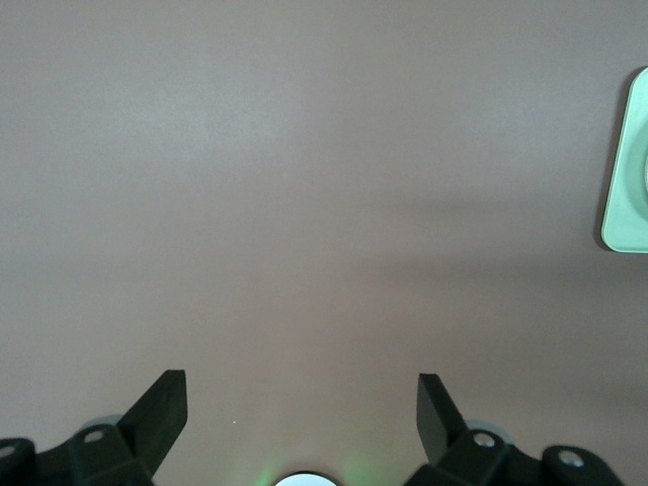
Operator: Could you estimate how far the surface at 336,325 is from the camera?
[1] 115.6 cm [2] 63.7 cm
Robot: 2
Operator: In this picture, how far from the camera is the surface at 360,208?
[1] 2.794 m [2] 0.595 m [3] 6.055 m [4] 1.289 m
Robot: 2
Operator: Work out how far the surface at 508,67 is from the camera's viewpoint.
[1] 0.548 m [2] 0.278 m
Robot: 1
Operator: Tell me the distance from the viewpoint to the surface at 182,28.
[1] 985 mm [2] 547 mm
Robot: 2
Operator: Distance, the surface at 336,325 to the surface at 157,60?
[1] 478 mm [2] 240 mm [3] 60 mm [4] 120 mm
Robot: 1
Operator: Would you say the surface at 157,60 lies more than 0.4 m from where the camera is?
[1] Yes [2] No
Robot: 1
